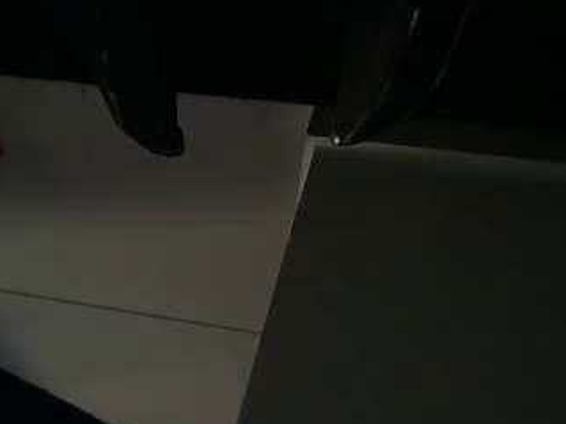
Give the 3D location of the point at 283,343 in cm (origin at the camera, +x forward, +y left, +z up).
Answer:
(38.0, 0.1, -7.0)

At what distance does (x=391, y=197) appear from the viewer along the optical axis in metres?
0.558

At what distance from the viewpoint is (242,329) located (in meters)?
0.847

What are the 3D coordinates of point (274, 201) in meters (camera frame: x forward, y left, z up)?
(0.768, 0.012, 0.013)

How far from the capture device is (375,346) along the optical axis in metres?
0.388

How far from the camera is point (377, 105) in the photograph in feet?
0.302

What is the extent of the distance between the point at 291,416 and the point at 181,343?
0.555m

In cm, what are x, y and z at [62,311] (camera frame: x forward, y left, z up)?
(86.6, 28.0, -12.5)

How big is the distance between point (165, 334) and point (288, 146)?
29.5 centimetres

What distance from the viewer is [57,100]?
73.8cm

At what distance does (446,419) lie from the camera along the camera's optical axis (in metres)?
0.346

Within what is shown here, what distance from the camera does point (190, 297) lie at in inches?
32.84

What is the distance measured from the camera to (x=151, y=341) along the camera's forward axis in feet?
2.859

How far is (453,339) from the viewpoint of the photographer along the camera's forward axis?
1.321ft
